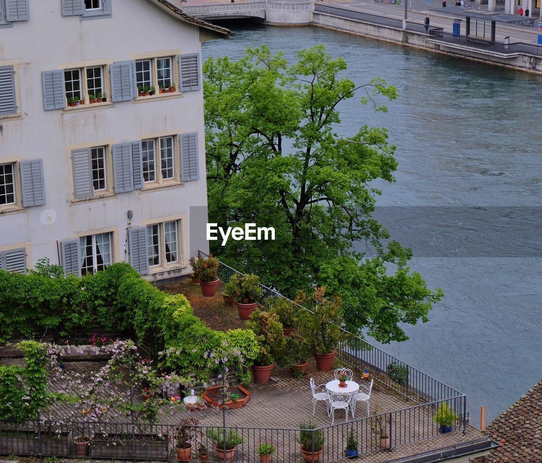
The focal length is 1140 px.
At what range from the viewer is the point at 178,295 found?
2972 centimetres

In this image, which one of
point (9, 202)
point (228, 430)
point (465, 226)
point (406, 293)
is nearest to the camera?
point (228, 430)

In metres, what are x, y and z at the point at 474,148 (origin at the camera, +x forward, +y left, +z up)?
(69.56, -12.42, 5.03)

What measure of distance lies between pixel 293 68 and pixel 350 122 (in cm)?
3177

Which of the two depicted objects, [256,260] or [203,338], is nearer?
[203,338]

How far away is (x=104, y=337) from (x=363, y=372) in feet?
23.7

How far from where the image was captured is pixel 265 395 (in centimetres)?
2919

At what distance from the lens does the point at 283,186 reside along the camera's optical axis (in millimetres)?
38438

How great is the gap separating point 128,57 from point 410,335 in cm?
1909

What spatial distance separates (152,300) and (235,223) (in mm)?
11650

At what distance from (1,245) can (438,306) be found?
73.4 ft

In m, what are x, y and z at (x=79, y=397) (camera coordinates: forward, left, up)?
(26.75, 4.49, -3.88)

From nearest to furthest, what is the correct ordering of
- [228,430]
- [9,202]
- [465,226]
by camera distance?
[228,430] < [9,202] < [465,226]

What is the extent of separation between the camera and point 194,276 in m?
34.7

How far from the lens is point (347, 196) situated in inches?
1497

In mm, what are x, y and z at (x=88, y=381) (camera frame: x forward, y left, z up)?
(29516, 4722, -3885)

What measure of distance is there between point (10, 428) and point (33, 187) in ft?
27.6

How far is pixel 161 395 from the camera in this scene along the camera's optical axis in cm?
2881

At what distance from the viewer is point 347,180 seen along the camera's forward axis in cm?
3762

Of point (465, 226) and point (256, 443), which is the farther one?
point (465, 226)

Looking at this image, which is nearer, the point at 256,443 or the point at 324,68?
the point at 256,443

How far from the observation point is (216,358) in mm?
28516

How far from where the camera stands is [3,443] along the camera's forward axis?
86.3ft
